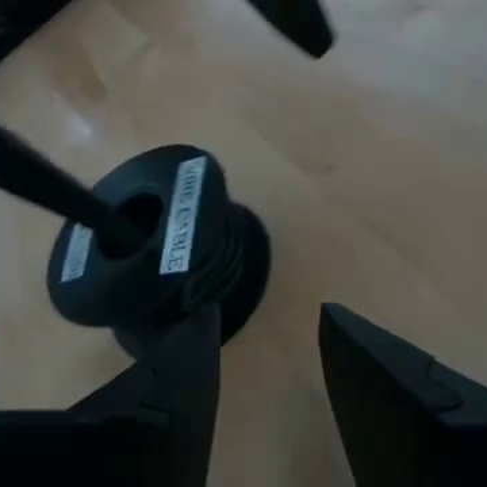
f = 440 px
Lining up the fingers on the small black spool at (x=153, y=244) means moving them 3.1 centimetres to the left and 1.3 centimetres up.
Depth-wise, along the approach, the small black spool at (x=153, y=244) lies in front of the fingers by 1.8 centimetres.
